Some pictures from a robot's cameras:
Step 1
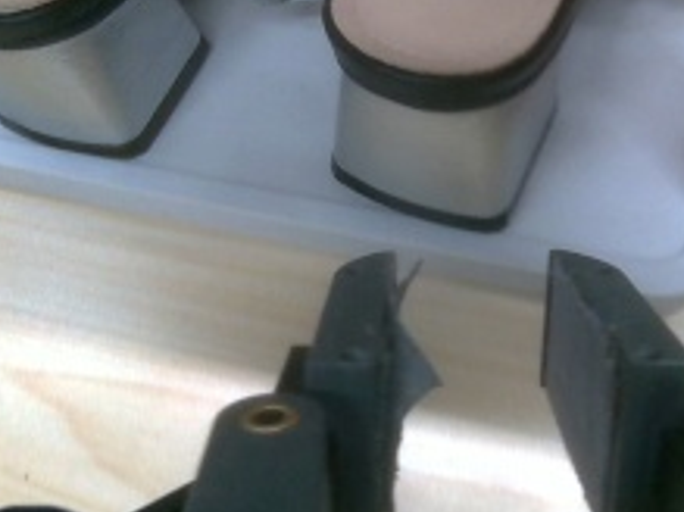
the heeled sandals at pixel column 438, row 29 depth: 5.5 inches.
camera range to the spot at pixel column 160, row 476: 6.6 inches.
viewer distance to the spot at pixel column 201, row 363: 7.1 inches.
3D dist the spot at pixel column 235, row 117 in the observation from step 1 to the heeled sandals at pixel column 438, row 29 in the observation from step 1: 3.3 inches.
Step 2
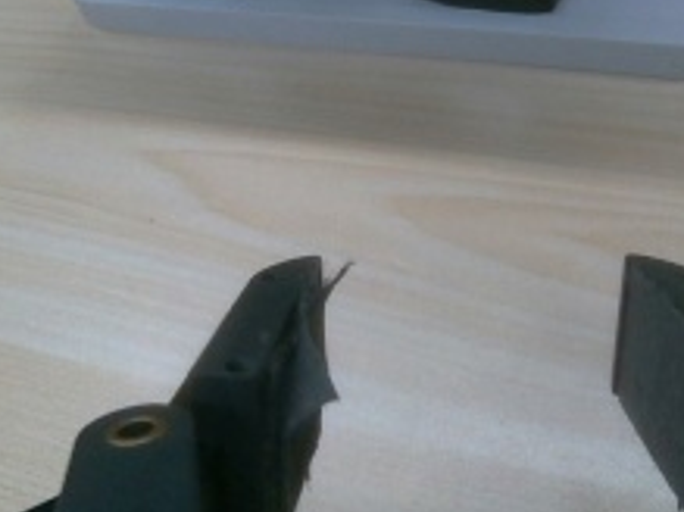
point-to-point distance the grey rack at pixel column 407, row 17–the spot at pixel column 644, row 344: 5.9 inches.
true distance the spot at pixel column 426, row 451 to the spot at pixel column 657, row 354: 2.8 inches.
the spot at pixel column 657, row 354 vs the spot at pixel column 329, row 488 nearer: The spot at pixel column 657, row 354.
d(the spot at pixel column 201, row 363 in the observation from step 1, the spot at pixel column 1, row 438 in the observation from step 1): 2.0 inches.
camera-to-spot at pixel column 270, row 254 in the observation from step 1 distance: 7.6 inches.
